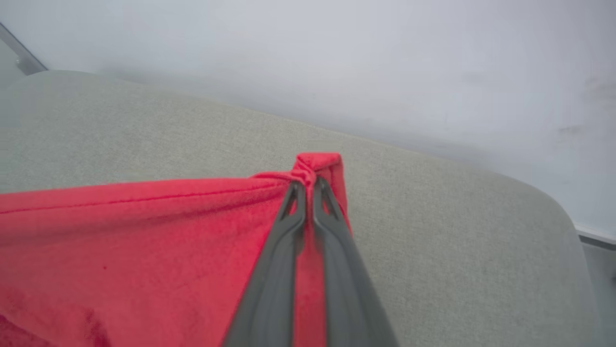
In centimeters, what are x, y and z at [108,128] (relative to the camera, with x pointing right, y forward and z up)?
(-32.9, 37.7, 7.0)

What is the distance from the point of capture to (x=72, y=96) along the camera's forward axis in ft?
1.40

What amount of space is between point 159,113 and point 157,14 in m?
0.22

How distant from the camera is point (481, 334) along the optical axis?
0.804 feet

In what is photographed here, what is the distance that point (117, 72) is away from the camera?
63.3 cm

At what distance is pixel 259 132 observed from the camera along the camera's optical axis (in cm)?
38.7

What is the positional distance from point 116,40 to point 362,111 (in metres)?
0.60

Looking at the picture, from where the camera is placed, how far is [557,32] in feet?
0.96

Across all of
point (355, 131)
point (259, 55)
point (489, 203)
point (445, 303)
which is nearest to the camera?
point (445, 303)

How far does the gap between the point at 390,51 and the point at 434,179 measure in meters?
0.22

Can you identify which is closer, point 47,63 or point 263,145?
point 263,145

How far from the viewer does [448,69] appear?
378 millimetres

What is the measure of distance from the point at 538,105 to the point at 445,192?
0.782ft

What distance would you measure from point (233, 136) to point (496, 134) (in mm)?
494

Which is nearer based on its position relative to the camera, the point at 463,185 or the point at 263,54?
the point at 463,185

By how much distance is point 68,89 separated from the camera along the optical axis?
43.9 centimetres

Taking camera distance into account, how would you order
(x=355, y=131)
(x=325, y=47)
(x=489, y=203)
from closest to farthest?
1. (x=489, y=203)
2. (x=325, y=47)
3. (x=355, y=131)

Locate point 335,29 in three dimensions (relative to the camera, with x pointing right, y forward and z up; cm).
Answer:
(4.6, 38.1, 23.3)

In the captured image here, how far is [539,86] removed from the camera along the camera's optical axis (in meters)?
0.35

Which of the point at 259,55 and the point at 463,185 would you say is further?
the point at 259,55

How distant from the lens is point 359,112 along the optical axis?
50.8 centimetres

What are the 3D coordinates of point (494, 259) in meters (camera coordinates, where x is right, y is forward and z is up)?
(0.239, 0.289, -0.112)

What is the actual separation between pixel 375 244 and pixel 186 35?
20.86 inches
